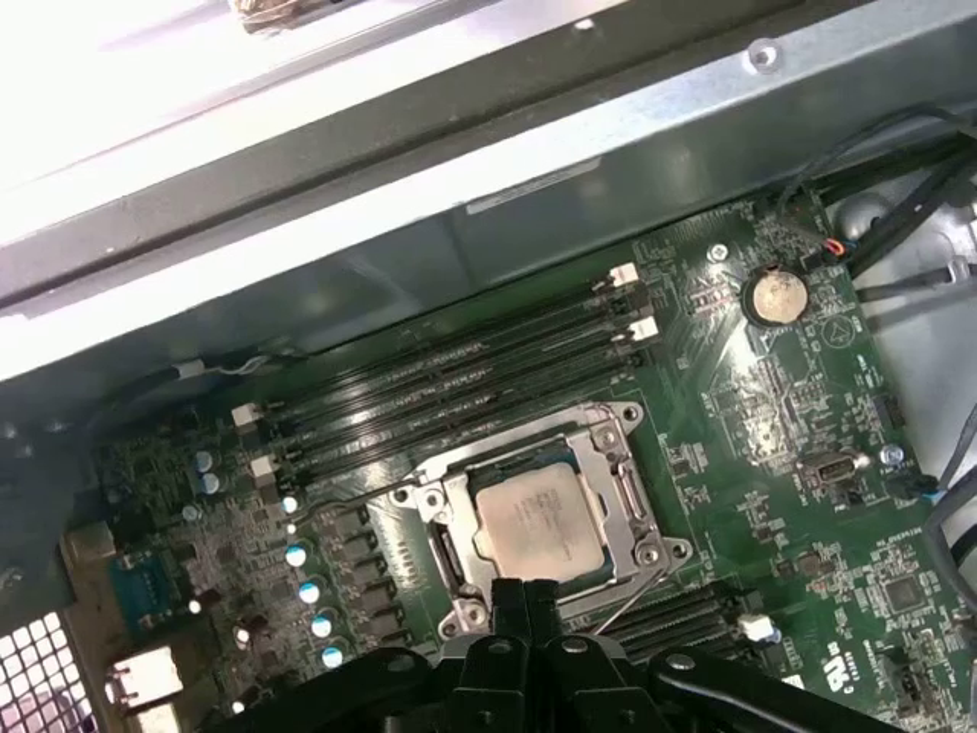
Q1. How should the pale silver-grey square cpu seen at (535, 527) be displaced, using the camera's left/right, up/down and forward/back directions, so that it sits where the lowered thin silver cpu cover seen at (588, 442) is?
A1. right 2.0 cm, up 3.2 cm, forward 0.0 cm

Q2. Would the pale silver-grey square cpu be too wide to fit between fingers spread 2 cm apart? True or false?
A2. true

